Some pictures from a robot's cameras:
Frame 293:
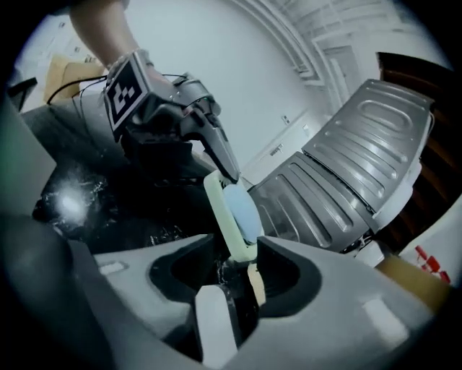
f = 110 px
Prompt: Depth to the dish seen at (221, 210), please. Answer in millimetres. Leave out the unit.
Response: 119

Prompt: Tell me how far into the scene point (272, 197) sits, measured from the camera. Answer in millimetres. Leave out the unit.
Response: 581

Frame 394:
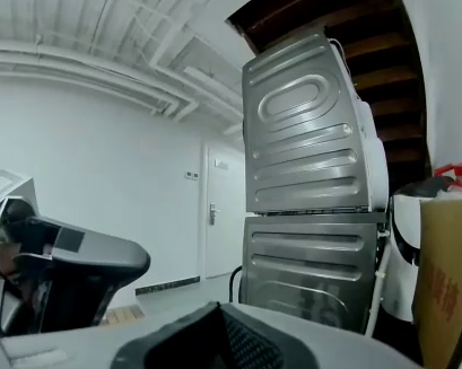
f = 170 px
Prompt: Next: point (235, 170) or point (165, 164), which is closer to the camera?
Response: point (165, 164)

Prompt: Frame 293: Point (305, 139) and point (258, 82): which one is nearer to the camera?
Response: point (258, 82)

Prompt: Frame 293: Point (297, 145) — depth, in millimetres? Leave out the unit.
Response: 2339

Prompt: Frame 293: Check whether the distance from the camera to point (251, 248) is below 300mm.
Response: yes

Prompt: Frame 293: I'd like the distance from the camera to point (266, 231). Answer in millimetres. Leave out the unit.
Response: 514

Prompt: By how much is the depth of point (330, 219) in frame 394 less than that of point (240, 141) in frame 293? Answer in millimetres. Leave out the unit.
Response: 1543

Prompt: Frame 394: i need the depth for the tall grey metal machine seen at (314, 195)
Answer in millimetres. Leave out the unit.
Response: 590

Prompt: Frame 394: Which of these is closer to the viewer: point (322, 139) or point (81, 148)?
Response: point (322, 139)

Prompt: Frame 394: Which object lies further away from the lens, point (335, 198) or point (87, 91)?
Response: point (87, 91)

